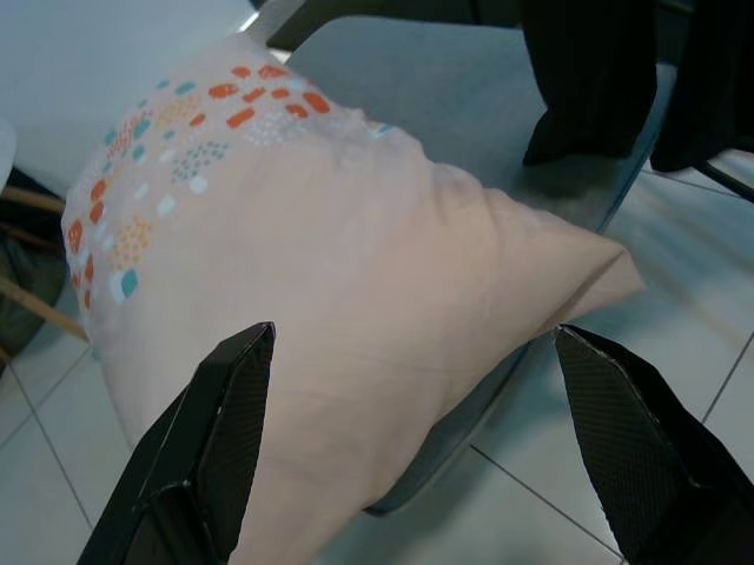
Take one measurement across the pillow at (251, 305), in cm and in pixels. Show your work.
True size ~ 32.9 cm
Endpoints: (120, 415), (428, 160)
Apparent size = sqrt((428 - 120)**2 + (415 - 160)**2) = 400 px
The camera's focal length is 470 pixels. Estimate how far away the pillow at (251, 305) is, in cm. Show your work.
Distance = focal length * true size / apparent size = 470 * 32.9 / 400 = 38.7 cm
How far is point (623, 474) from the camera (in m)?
0.084
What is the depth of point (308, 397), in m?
0.320
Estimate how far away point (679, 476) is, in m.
0.068
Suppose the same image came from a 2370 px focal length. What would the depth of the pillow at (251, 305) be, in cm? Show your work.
Distance = focal length * true size / apparent size = 2370 * 32.9 / 400 = 194.9 cm
